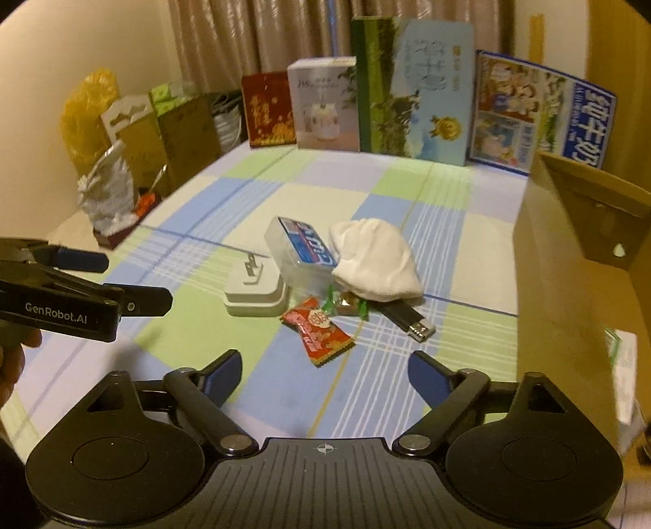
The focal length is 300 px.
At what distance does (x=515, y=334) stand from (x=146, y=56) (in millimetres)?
2176

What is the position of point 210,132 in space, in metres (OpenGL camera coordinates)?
(-0.547, 0.705, -1.246)

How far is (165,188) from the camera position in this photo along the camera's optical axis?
42.53 inches

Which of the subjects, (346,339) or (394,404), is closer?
(394,404)

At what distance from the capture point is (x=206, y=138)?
48.62 inches

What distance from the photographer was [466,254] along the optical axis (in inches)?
13.26

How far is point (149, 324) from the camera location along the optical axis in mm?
300

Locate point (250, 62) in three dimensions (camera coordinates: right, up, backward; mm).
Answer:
(-390, 1138, -1244)

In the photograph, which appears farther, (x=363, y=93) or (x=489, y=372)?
(x=363, y=93)

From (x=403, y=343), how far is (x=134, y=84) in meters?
1.989

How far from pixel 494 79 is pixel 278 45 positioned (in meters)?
1.270

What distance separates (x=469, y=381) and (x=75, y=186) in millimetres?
1833

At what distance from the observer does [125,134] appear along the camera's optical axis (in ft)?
3.095

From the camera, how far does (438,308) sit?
0.943 feet

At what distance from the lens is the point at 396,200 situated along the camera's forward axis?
0.429 metres

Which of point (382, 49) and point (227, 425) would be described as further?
point (382, 49)

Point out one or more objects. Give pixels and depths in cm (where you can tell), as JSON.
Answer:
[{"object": "red snack packet", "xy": [317, 330], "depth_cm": 26.8}, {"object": "cardboard box", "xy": [570, 261], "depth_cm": 15.3}, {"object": "clear plastic case", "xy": [299, 254]}, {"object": "white cloth", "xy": [376, 261], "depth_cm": 28.8}, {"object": "black USB stick", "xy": [407, 320], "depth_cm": 27.4}]

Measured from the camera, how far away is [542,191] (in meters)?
0.228
